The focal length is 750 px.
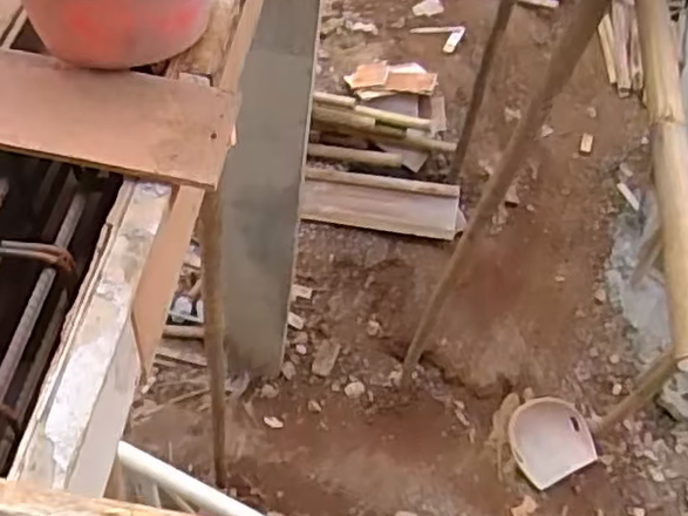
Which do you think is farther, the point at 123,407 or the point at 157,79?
the point at 123,407

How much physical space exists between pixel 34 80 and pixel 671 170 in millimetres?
1166

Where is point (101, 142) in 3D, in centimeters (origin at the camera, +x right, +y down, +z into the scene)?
(-23.1, -11.0, 68.3)

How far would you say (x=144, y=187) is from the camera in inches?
26.83

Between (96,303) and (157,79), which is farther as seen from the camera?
(157,79)

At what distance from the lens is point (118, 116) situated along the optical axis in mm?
701

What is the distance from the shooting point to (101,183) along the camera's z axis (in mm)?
973

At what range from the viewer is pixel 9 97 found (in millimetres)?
706

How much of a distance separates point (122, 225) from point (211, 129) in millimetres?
136

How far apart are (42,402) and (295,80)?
1.808 metres

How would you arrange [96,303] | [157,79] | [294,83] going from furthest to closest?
[294,83] → [157,79] → [96,303]

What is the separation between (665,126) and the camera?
1.483 metres

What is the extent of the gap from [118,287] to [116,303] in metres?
0.013

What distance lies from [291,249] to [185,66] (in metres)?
2.189

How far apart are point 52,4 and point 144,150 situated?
18.8 centimetres

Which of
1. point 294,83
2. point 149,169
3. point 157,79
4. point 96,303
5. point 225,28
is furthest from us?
point 294,83

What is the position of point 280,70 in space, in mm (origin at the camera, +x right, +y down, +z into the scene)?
(-193, -569, 2224)

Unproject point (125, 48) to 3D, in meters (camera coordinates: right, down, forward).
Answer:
(-0.223, -0.214, 0.727)

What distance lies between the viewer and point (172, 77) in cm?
77.0

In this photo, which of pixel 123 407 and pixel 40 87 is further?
pixel 123 407

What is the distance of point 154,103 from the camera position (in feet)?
2.363

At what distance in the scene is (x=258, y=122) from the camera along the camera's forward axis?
2.391m

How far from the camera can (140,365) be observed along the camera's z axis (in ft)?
2.931
